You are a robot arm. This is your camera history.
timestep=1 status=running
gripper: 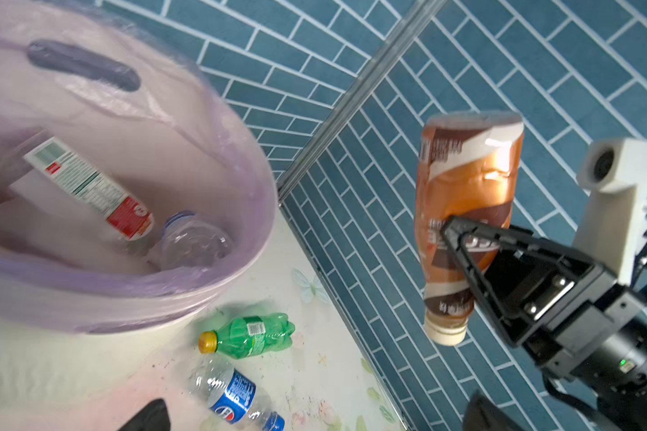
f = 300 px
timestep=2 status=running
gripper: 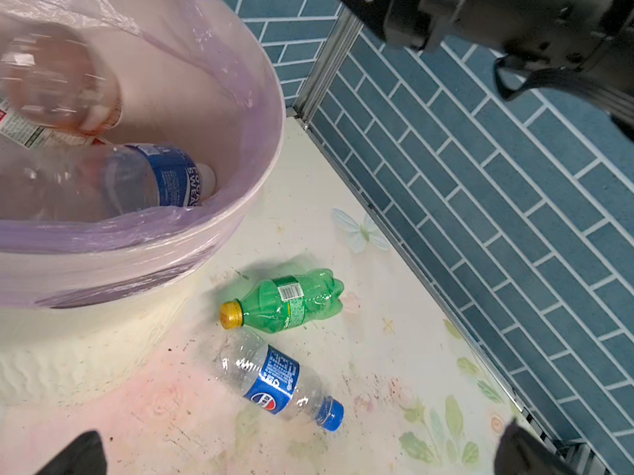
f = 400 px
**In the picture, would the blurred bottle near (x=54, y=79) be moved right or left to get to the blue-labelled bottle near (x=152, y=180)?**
right

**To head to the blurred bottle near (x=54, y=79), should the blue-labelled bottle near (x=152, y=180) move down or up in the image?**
up

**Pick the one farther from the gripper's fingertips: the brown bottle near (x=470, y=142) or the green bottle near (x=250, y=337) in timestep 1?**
green bottle

